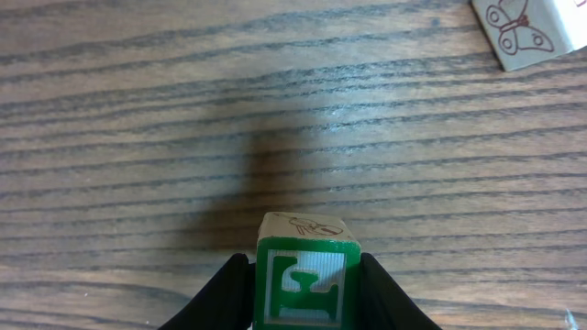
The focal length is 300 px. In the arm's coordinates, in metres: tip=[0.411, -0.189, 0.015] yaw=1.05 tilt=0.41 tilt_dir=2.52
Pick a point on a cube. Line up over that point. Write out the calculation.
Cube: at (308, 247)
Going straight down, the gripper lands at: (291, 270)
Offset right in the picture ≈ 0.003 m
Offset up in the picture ≈ 0.012 m
Picture right, in the arm's axes = (cos(yaw), sin(yaw)) = (cos(1.05), sin(1.05)) = (0.498, 0.867)
Picture up, in the arm's axes = (-sin(yaw), cos(yaw)) = (-0.867, 0.498)
Move = offset right × picture right + offset up × picture up = 0.003 × (0.498, 0.867) + 0.012 × (-0.867, 0.498) = (-0.009, 0.009) m
New position = tip + move = (0.411, -0.189) + (-0.009, 0.009) = (0.402, -0.180) m
Length of the move = √((-0.009)² + 0.009²) = 0.013 m
Lined up already (within 0.02 m)? 0.013 < 0.02, so yes
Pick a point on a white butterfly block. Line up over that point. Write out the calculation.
White butterfly block: at (537, 27)
Going straight down, the gripper lands at: (291, 270)
Offset right in the picture ≈ 0.075 m
Offset up in the picture ≈ 0.076 m
Picture right, in the arm's axes = (cos(yaw), sin(yaw)) = (cos(1.05), sin(1.05)) = (0.498, 0.867)
Picture up, in the arm's axes = (-sin(yaw), cos(yaw)) = (-0.867, 0.498)
Move = offset right × picture right + offset up × picture up = 0.075 × (0.498, 0.867) + 0.076 × (-0.867, 0.498) = (-0.029, 0.103) m
New position = tip + move = (0.411, -0.189) + (-0.029, 0.103) = (0.382, -0.086) m
Length of the move = √((-0.029)² + 0.103²) = 0.107 m
Lined up already (within 0.02 m)? 0.107 ≥ 0.02, so no
